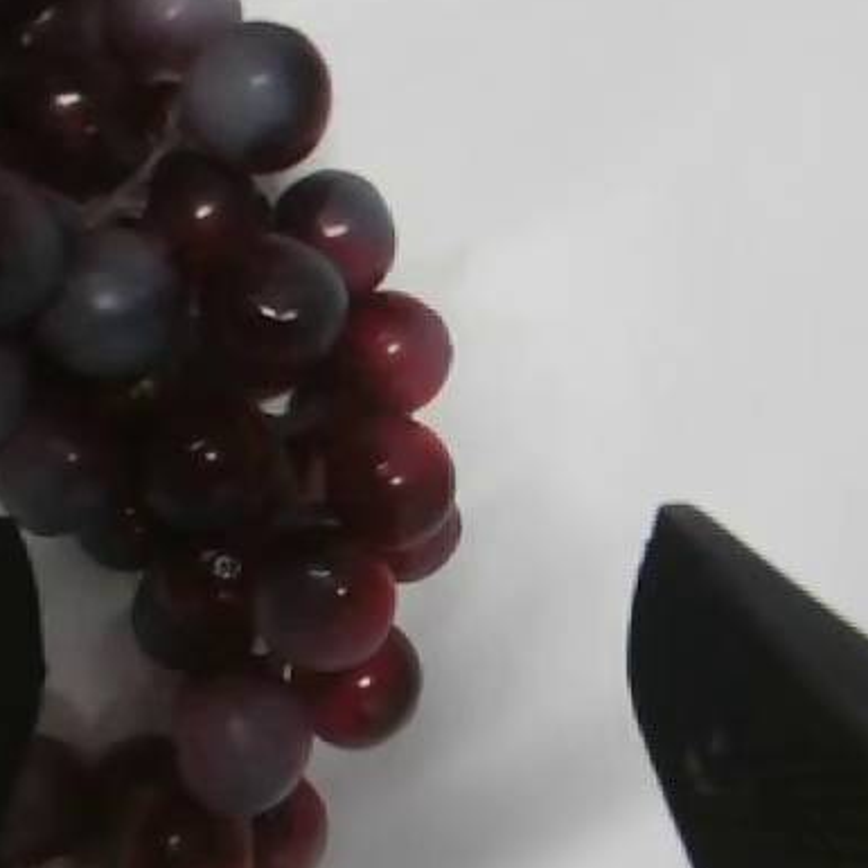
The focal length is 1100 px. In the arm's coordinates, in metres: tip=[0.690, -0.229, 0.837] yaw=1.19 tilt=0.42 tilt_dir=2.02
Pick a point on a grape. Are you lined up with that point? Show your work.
Grape: at (197, 440)
Going straight down, the gripper lands at: (335, 597)
Error right in the image ≈ -0.015 m
Error up in the image ≈ 0.018 m
Image right, in the arm's axes = (cos(yaw), sin(yaw)) = (cos(1.19), sin(1.19)) = (0.372, 0.928)
Image up, in the arm's axes = (-sin(yaw), cos(yaw)) = (-0.928, 0.372)
Move = error right × image right + error up × image up = -0.015 × (0.372, 0.928) + 0.018 × (-0.928, 0.372) = (-0.022, -0.007) m
Target = tip + move = (0.690, -0.229) + (-0.022, -0.007) = (0.668, -0.236) m
Length of the move = √((-0.022)² + (-0.007)²) = 0.023 m
Lined up (within 0.02 m)? 0.023 ≥ 0.02, so no
